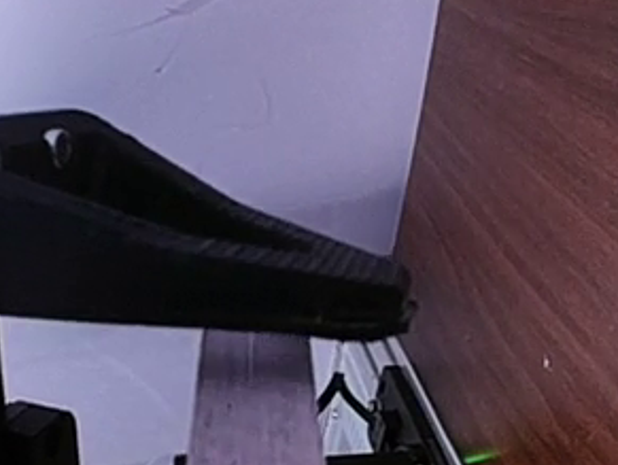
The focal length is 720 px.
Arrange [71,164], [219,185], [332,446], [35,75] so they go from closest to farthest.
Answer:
[71,164]
[35,75]
[219,185]
[332,446]

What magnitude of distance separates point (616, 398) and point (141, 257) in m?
0.24

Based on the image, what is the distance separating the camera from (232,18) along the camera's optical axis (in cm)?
48.2

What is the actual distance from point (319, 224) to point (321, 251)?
468mm

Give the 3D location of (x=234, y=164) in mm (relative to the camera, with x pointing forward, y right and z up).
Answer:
(534, -55, 51)

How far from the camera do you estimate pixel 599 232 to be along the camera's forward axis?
0.29 m

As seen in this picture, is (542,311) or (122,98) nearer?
(542,311)

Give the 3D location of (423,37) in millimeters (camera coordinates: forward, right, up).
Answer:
(477, 79, 133)

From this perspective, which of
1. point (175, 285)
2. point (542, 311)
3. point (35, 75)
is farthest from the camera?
point (35, 75)

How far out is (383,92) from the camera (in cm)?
52.0

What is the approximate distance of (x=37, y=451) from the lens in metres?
0.14

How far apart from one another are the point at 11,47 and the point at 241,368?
426 mm

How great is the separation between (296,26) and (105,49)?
134 mm

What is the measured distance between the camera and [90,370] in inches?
23.86

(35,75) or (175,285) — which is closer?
(175,285)

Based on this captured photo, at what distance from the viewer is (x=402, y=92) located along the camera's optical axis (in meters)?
0.52

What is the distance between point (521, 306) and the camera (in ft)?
1.14

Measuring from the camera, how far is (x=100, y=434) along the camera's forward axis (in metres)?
0.64

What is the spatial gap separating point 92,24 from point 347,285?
431 mm

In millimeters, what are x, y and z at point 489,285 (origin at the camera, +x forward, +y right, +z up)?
(382, 98, -28)

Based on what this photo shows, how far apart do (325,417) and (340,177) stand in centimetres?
21.4

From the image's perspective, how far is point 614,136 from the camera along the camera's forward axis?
0.907 ft

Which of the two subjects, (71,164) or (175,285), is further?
(71,164)
